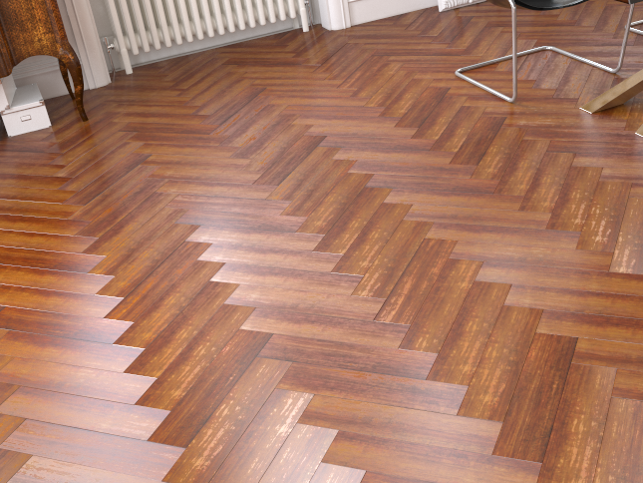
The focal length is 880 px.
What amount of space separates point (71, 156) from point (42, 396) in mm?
2121

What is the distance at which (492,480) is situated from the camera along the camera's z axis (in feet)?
7.31

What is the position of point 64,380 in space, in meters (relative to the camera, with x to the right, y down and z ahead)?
(-0.83, 0.45, 2.90)

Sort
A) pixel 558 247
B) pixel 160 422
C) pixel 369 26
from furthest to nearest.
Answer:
pixel 369 26
pixel 558 247
pixel 160 422

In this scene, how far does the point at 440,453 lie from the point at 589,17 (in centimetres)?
409

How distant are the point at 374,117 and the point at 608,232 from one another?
5.54ft

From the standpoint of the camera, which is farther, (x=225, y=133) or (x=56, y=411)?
(x=225, y=133)

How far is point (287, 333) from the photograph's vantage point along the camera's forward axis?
2955mm

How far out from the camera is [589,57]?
4960 millimetres

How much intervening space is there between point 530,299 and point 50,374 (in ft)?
5.28

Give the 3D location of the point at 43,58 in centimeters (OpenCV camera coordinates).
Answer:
(-170, -112, 555)

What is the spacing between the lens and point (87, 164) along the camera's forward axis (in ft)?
15.0

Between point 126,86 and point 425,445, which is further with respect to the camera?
point 126,86

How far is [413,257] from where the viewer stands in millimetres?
3277

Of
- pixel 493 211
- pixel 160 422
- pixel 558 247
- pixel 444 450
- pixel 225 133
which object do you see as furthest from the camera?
pixel 225 133

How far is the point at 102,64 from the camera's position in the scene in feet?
18.6

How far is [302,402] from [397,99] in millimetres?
2543

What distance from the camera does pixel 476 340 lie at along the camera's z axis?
9.07 feet

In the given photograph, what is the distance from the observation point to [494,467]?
2.27 metres

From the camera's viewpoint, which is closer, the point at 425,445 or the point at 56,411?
the point at 425,445

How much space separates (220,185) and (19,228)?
2.97ft

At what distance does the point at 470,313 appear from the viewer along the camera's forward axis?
2.90 m

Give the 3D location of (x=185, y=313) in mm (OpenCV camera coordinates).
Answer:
(-480, 257, 3158)
